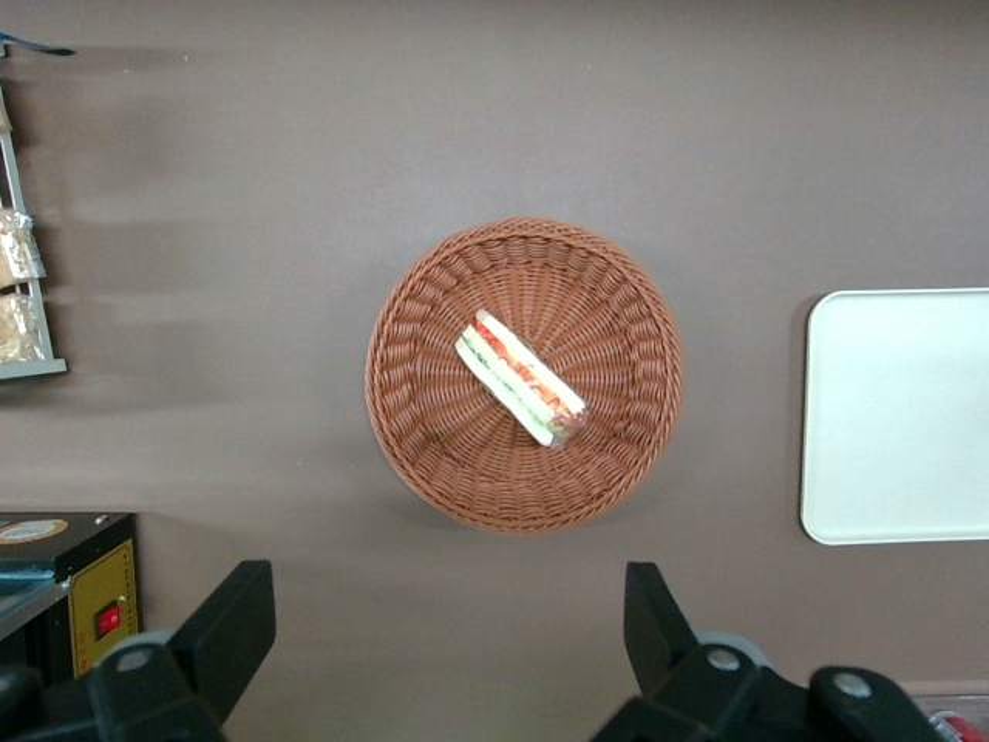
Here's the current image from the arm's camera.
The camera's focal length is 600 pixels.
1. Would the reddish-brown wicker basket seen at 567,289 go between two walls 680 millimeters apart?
Yes.
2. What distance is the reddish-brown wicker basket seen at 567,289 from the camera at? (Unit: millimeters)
About 588 millimeters.
